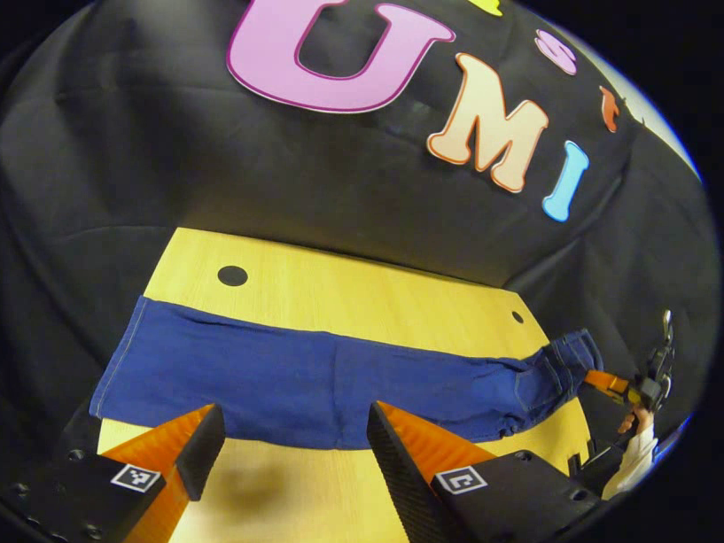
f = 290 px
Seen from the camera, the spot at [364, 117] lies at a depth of 418 millimetres.
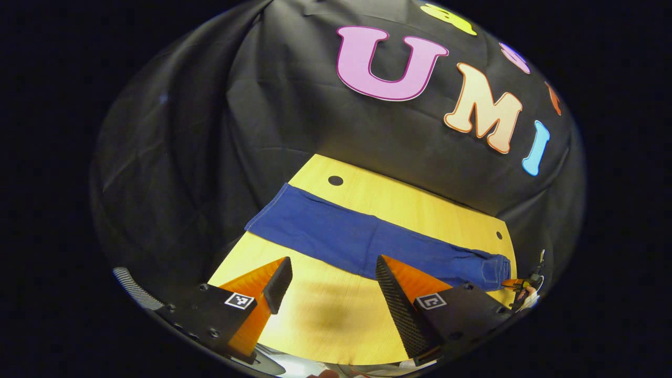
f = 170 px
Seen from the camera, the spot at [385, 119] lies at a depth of 483 millimetres.
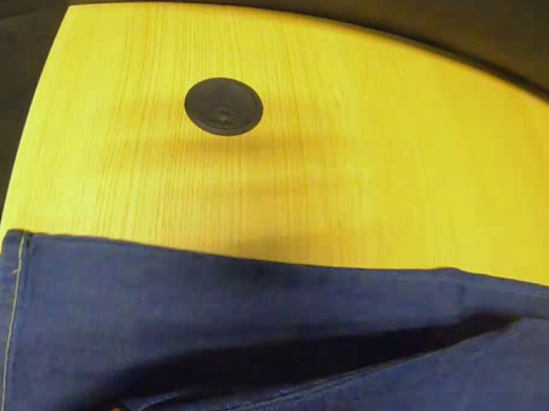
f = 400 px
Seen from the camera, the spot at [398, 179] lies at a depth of 217 millimetres.
